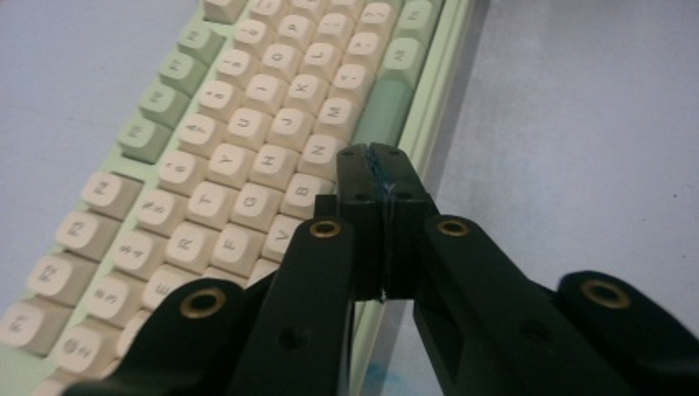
Report the depth value at the keys at (239, 165). [meters] Answer: Seen from the camera, the keys at (239, 165) lie at a depth of 0.150m.
how wide would u say the keys at (239, 165) is
[meters] Answer: To grasp the keys at (239, 165), the gripper must open about 0.018m.
Quick one: depth of the green space bar at (383, 114) (meters)? Answer: From the viewpoint of this photo, the green space bar at (383, 114) is 0.148m away.
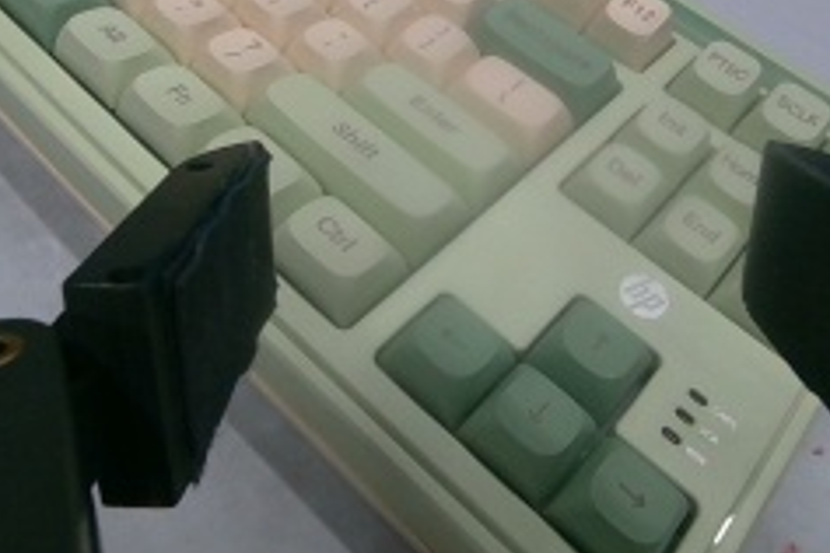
Report the depth value at the arrow key at (534, 411). [meters] Answer: Seen from the camera, the arrow key at (534, 411) lies at a depth of 0.126m.
how wide would u say the arrow key at (534, 411) is
[meters] Answer: To grasp the arrow key at (534, 411), the gripper must open about 0.017m.
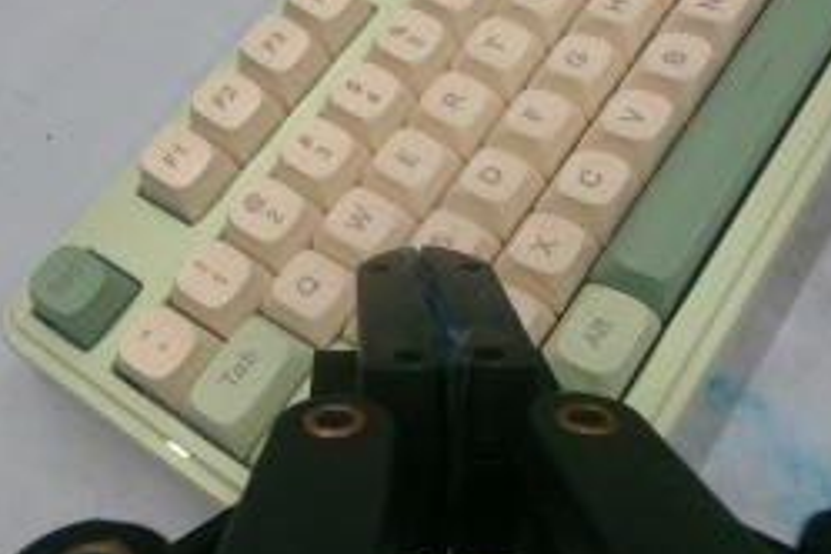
Report the depth value at the keys at (408, 171). [meters] Answer: Seen from the camera, the keys at (408, 171) lie at a depth of 0.162m.
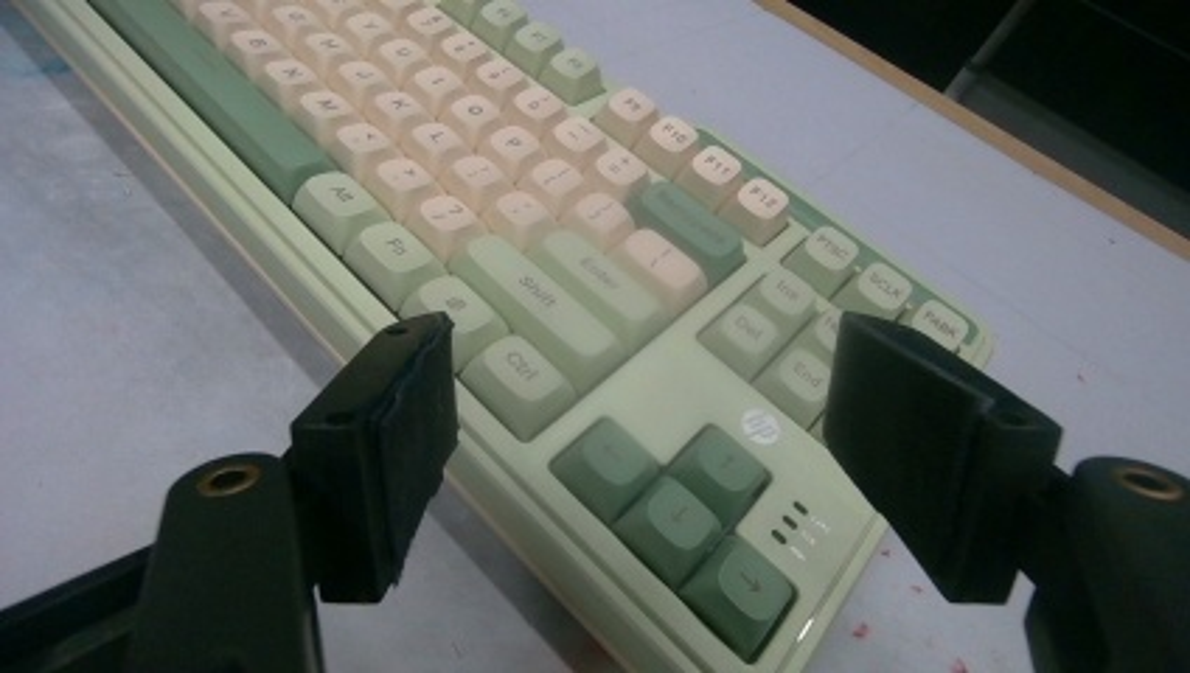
Report the depth value at the small round logo at (759, 427). [meters] Answer: Seen from the camera, the small round logo at (759, 427) lies at a depth of 0.154m.
